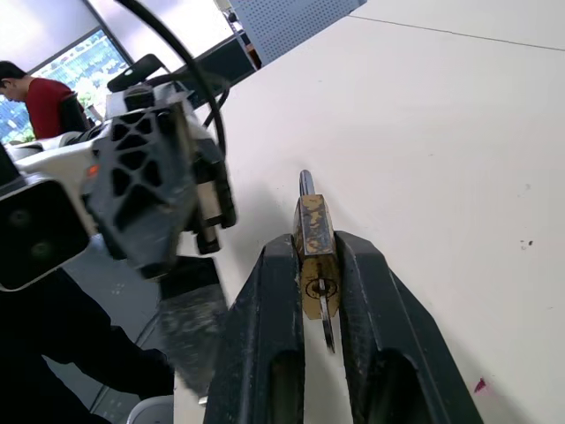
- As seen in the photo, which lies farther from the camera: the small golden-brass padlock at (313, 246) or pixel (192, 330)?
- pixel (192, 330)
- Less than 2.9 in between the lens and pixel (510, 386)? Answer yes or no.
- no
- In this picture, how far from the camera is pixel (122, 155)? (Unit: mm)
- roughly 106 mm
